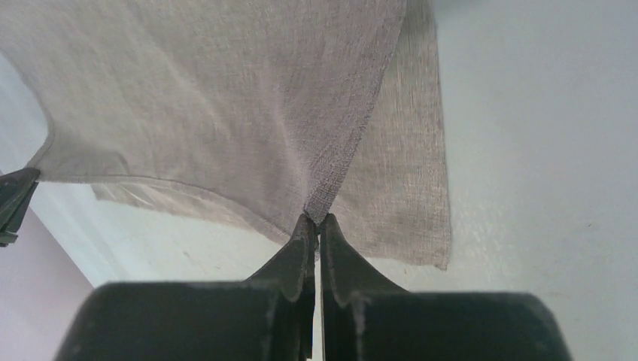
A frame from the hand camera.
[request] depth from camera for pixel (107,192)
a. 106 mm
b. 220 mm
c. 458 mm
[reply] c
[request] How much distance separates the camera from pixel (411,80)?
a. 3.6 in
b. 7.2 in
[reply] b
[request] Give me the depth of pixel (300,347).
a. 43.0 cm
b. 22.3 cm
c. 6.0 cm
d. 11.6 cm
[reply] c
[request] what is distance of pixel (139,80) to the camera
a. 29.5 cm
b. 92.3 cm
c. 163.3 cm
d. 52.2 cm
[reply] a
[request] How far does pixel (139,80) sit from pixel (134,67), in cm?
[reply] 1.1 cm
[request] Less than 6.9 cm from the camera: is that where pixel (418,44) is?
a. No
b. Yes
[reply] a
